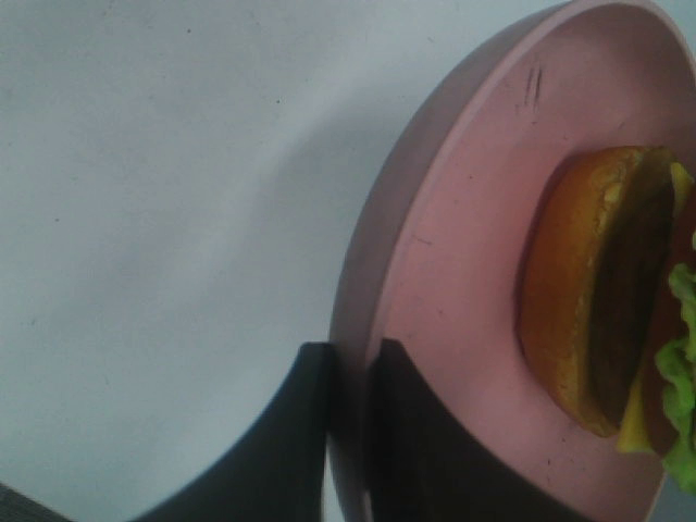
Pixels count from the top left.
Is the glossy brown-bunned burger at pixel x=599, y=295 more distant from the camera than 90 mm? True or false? true
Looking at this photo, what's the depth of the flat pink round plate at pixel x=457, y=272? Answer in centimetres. Somewhere near 15.4 cm.
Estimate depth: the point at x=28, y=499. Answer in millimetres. Roughly 247 mm.
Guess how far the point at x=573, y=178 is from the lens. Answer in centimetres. About 16.9 cm.
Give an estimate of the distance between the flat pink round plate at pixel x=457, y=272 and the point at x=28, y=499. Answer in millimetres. Estimated: 226 mm.
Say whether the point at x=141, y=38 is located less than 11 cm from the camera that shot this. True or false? false
